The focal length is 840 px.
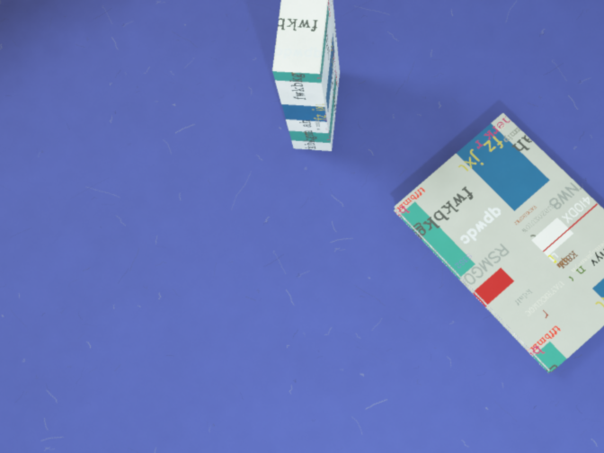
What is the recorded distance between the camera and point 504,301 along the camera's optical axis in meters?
0.782

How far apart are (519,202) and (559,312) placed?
0.108 metres

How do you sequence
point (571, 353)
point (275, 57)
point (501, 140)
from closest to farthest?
point (275, 57) → point (571, 353) → point (501, 140)

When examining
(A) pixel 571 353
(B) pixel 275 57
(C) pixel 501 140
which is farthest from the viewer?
(C) pixel 501 140

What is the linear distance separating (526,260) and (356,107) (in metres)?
0.226

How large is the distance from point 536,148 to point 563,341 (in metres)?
0.184

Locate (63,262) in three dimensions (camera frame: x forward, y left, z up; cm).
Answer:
(84.3, 24.1, -3.6)

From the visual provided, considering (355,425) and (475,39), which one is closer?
(355,425)

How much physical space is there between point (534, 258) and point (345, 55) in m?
0.280

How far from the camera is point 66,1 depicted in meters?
0.919

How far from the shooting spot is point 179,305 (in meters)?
0.822

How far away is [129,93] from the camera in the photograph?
2.901 feet

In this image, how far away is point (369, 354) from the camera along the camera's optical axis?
794 mm

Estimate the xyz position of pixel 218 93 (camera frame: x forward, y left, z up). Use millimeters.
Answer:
(876, 87, 139)

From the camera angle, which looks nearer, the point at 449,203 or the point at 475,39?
the point at 449,203

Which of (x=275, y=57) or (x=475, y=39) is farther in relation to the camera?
(x=475, y=39)

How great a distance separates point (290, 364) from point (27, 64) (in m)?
0.434

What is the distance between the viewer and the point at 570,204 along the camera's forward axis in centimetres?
80.0

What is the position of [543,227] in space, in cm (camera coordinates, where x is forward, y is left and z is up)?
(79.7, -22.5, -0.1)

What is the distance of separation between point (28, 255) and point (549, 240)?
1.679 feet

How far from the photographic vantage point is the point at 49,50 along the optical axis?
2.971 ft

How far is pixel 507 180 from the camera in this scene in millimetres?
811

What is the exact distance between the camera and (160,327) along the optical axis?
81.7 centimetres
